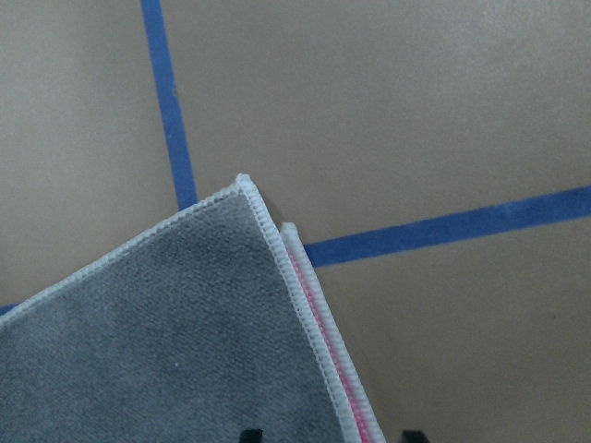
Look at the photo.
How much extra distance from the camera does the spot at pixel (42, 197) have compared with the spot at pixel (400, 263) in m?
0.053 metres

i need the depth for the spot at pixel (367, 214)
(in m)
0.169 metres

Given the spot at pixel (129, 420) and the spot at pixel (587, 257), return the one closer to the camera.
The spot at pixel (587, 257)

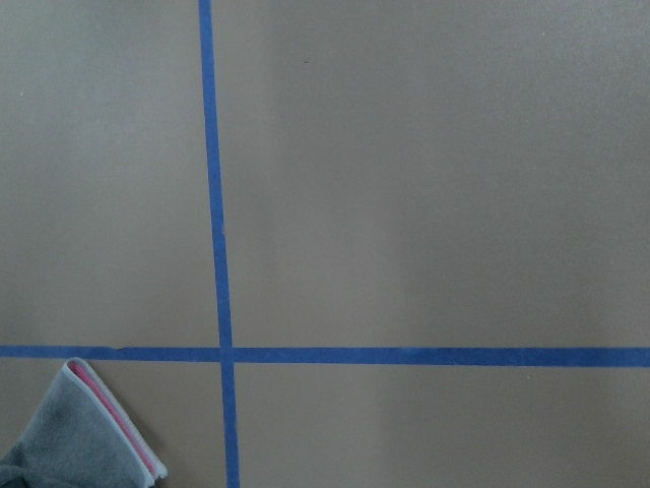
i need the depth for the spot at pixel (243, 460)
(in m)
0.313 metres

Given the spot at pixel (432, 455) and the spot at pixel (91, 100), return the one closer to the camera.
The spot at pixel (432, 455)

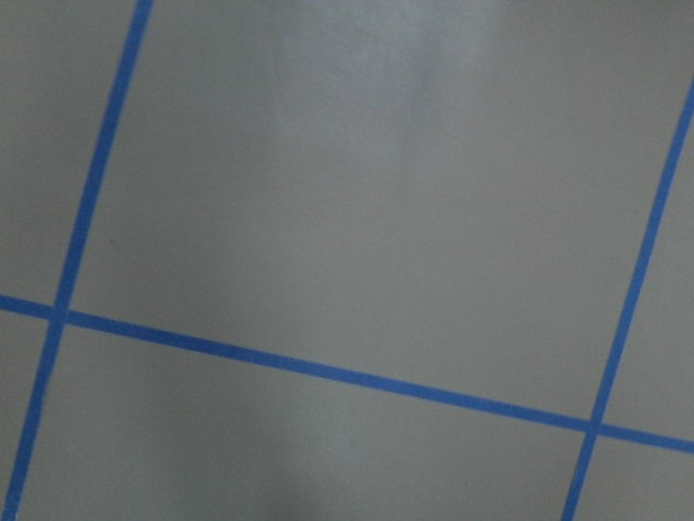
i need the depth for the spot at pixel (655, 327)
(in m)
0.391 metres

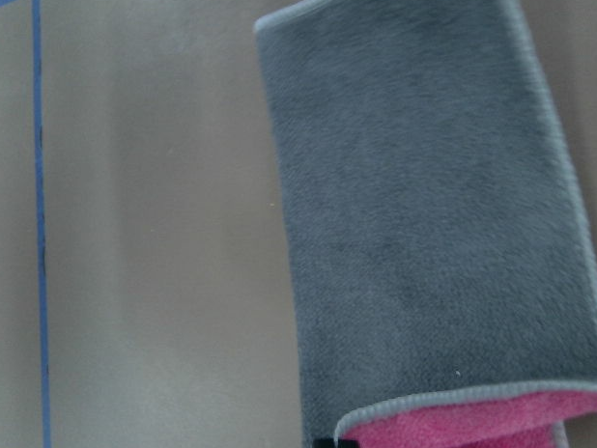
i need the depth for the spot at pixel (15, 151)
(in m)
0.366 metres

